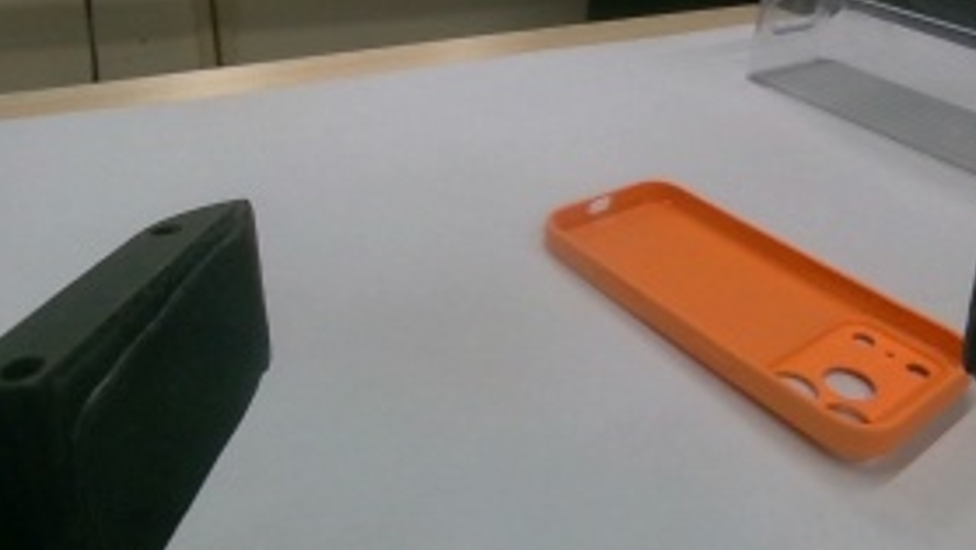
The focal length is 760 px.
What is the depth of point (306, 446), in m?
0.212
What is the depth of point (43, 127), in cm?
36.3
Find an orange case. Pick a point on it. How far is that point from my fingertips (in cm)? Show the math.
Where the fingertips would meet: at (601, 233), depth ≈ 11.4 cm
Orange case: at (827, 348), depth ≈ 26.3 cm
Ahead = object depth - fingertip depth = 26.3 - 11.4 = 14.9 cm
Right of the fingertips ≈ 9.1 cm
Down from the fingertips ≈ 5.0 cm
Straight-line distance = √(ahead² + right² + down²) = √(14.9² + 9.1² + 5.0²) = 18.2 cm
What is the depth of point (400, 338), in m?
0.255
